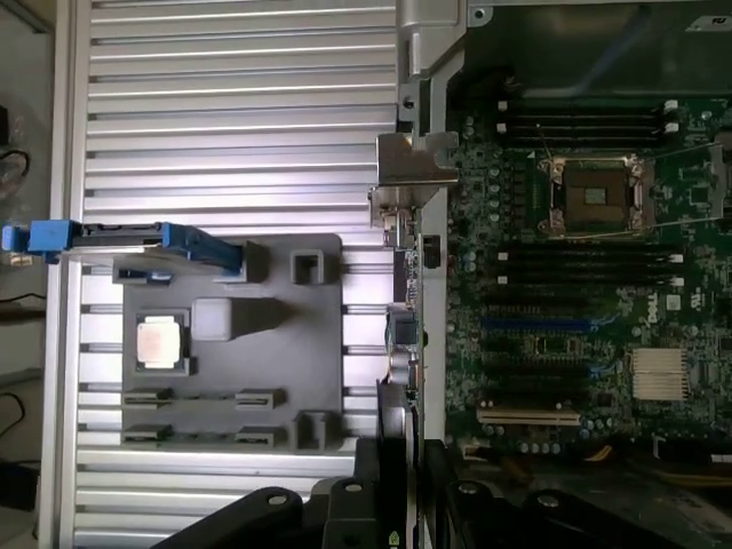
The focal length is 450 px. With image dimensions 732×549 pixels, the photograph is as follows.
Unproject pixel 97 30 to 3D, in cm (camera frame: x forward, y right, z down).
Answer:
(47.2, -28.3, -26.5)

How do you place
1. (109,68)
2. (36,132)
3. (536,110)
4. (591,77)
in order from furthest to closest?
(36,132) > (109,68) > (536,110) > (591,77)

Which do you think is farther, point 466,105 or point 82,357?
point 82,357

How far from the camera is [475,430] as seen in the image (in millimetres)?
403

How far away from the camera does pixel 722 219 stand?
1.302 feet

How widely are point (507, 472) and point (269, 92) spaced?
416 millimetres

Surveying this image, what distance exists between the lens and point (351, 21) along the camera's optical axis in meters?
0.452

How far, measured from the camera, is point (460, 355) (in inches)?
16.08

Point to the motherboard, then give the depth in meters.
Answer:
(572, 343), 0.401 meters

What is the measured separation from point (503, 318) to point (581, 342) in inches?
2.83

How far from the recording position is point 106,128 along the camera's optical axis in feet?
1.530

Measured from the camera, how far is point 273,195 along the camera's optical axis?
0.451 metres

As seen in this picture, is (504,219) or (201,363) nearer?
(504,219)

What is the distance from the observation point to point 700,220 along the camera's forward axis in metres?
0.397

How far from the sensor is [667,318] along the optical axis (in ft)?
1.302

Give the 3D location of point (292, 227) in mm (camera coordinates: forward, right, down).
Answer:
(448, -72, -53)

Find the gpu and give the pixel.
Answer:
(402,331)

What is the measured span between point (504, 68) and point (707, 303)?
273 mm

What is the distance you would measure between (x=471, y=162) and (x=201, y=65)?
29.4 cm
